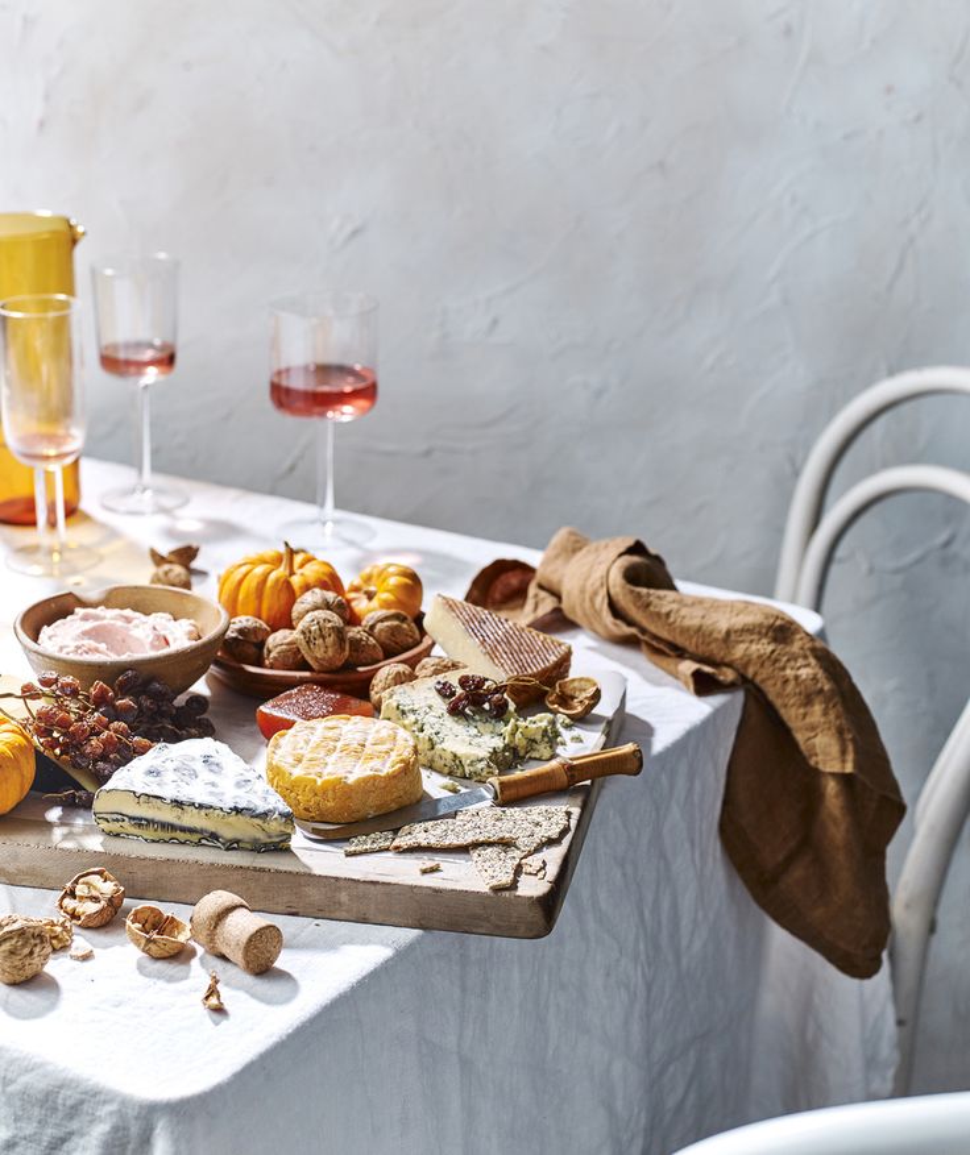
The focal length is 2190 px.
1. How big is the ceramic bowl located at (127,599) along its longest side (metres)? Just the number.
0.14
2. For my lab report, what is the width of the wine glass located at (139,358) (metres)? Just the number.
0.06
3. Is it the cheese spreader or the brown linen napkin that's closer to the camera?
cheese spreader
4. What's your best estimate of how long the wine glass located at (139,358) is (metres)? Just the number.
0.22
